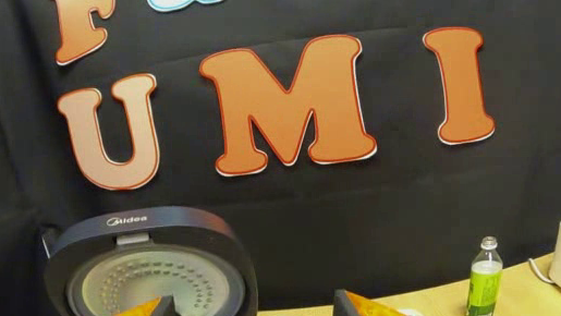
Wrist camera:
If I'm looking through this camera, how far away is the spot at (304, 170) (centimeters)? 73.5 centimeters
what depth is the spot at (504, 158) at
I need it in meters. 0.667 meters
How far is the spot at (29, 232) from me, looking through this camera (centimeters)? 83.3 centimeters
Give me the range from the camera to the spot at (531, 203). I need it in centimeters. 65.5 centimeters
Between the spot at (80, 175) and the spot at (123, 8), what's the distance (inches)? 22.1 inches
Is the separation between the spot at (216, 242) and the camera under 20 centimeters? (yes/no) no
